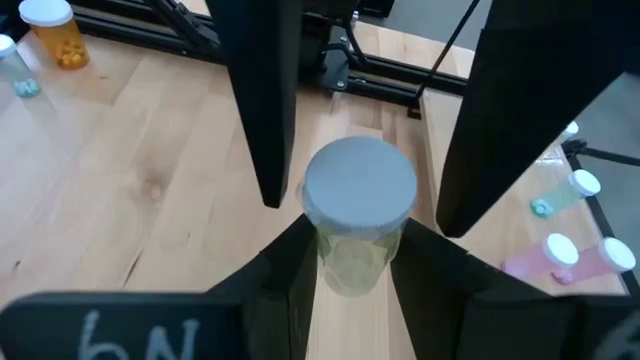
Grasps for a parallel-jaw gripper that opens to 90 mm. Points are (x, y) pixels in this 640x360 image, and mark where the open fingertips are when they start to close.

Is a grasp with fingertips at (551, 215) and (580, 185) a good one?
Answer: Yes

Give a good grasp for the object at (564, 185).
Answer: [[545, 177], [580, 214]]

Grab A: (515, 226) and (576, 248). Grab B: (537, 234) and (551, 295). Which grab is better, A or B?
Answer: B

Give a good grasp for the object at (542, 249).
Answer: [[519, 236], [555, 288]]

